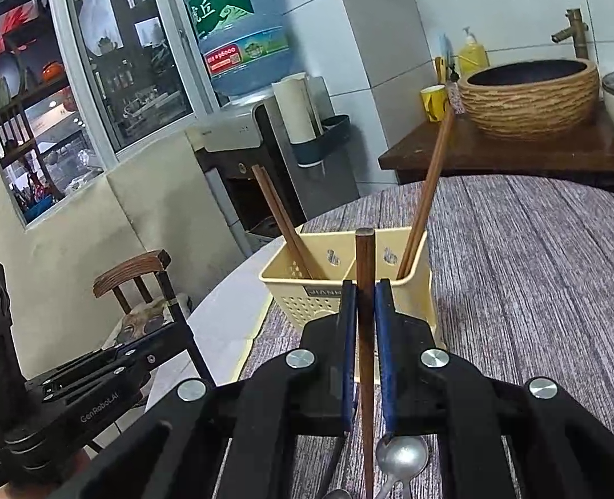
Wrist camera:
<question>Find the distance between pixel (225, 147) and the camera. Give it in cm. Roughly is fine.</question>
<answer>It's roughly 97 centimeters from the lens.</answer>
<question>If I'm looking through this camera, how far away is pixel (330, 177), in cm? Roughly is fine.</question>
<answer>103 centimeters from the camera.</answer>
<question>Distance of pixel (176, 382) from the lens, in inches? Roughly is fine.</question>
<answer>I'd say 18 inches.</answer>
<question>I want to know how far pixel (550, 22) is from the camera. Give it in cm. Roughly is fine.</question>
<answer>I'd say 68 centimeters.</answer>
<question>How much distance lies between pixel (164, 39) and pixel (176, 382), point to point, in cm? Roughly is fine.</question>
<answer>roughly 106 centimeters</answer>
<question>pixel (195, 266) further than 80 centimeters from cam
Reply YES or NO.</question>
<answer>YES</answer>
